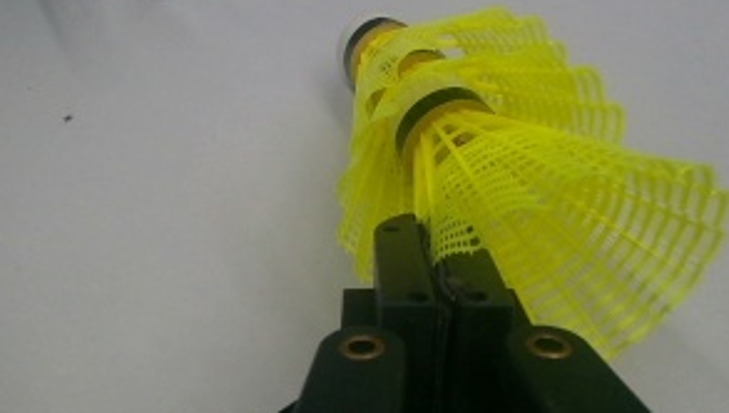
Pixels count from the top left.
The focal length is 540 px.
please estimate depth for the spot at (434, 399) Estimated at 3.0 inches.
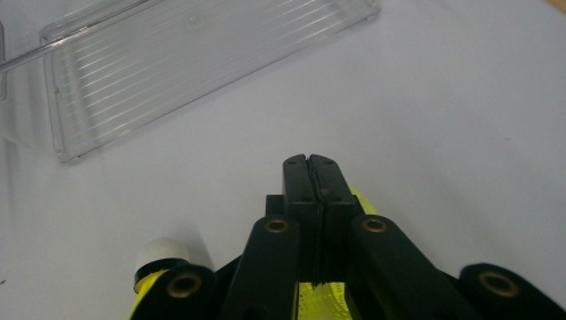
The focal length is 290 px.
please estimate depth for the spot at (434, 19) Estimated at 7.9 inches.
